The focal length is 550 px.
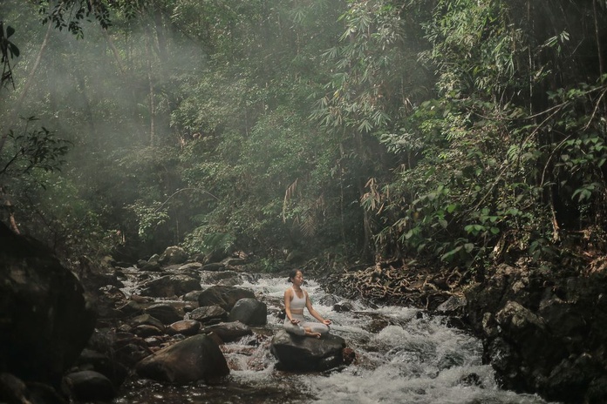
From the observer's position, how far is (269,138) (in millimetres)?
17359

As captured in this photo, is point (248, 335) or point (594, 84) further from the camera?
point (248, 335)

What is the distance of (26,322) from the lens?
5.39 m

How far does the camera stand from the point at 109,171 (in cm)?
2264

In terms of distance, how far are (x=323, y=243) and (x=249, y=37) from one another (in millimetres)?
7293

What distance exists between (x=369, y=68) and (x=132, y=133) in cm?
1663

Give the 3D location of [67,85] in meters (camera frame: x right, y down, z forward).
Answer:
(-10.37, -5.12, 24.28)

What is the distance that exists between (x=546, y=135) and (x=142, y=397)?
6.34 metres

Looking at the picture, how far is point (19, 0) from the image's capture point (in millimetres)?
16766

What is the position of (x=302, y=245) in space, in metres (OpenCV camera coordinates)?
(-0.04, 1.47, 18.83)

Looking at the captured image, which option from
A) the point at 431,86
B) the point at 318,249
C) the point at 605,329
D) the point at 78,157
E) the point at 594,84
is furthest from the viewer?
the point at 78,157

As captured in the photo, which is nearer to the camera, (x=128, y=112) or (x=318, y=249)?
(x=318, y=249)

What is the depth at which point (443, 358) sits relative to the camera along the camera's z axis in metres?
7.92

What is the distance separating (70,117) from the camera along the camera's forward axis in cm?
2430

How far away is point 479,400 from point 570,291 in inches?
71.5

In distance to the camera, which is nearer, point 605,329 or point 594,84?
point 605,329

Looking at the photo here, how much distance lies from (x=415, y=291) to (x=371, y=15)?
6.01m

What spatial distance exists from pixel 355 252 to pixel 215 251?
19.1ft

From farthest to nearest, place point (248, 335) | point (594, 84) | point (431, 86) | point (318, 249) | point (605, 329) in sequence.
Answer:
1. point (318, 249)
2. point (431, 86)
3. point (248, 335)
4. point (594, 84)
5. point (605, 329)

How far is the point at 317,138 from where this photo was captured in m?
16.4

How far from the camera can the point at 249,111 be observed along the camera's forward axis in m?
20.1

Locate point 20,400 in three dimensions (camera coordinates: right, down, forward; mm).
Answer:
(-2400, 1682, 4684)

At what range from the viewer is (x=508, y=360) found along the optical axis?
693 cm
